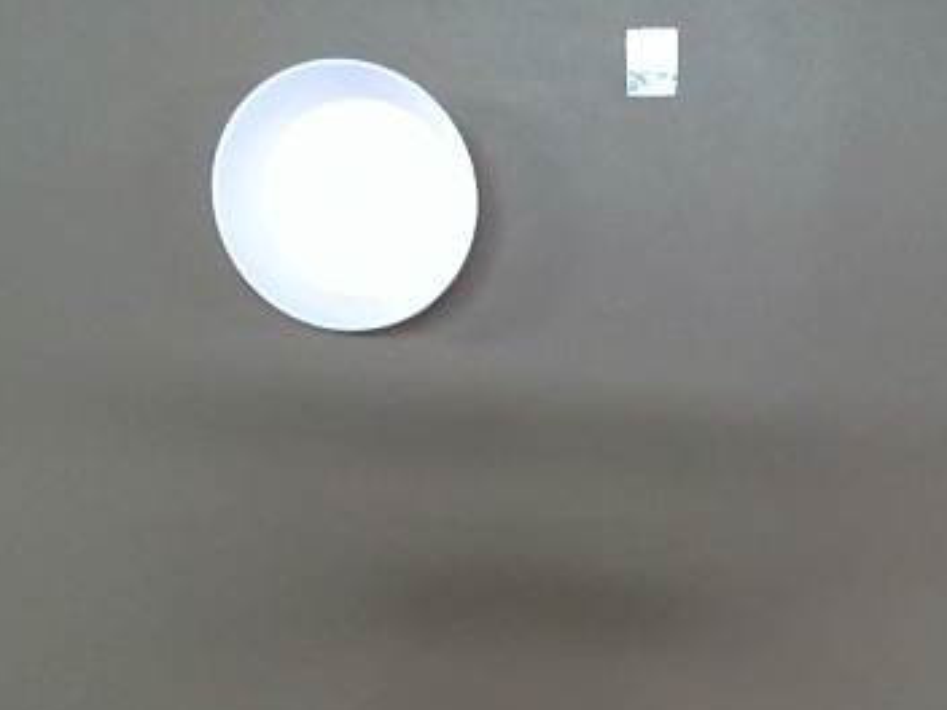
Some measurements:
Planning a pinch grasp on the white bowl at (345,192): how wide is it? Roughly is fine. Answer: 13 cm
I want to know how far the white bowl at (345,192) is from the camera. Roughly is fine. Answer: 51 cm
